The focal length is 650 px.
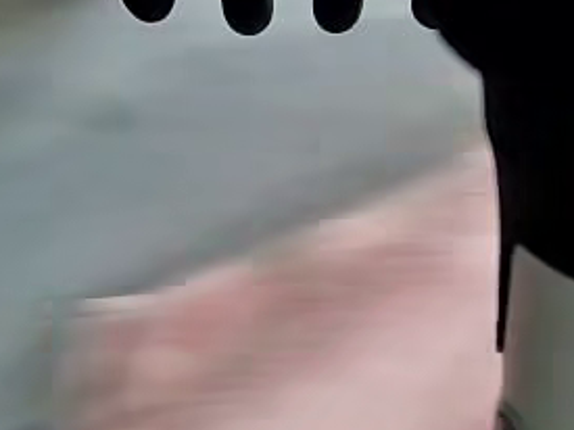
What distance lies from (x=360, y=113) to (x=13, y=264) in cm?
19.0

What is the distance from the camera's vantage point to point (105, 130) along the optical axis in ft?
1.073

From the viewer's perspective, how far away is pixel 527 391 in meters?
0.100

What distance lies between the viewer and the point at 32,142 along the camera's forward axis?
0.335m

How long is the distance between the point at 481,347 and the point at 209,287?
3.91 inches

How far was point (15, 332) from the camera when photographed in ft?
1.138

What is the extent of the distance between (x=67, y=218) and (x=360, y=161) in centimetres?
14.8

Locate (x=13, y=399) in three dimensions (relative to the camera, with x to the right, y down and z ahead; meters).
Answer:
(-0.136, 0.091, 0.350)

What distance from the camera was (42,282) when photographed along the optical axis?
0.341 m

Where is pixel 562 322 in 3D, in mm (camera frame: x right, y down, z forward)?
(39, 15, 92)

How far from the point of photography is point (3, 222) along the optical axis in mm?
342

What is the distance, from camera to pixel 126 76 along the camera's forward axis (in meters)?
0.322

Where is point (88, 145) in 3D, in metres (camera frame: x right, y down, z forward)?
(-0.098, -0.035, 0.329)

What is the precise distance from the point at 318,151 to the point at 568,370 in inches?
8.64

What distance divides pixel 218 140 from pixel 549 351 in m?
0.239

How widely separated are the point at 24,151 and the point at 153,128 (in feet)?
0.224

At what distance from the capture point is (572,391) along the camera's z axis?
3.72 inches

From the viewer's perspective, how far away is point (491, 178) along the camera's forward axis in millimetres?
223
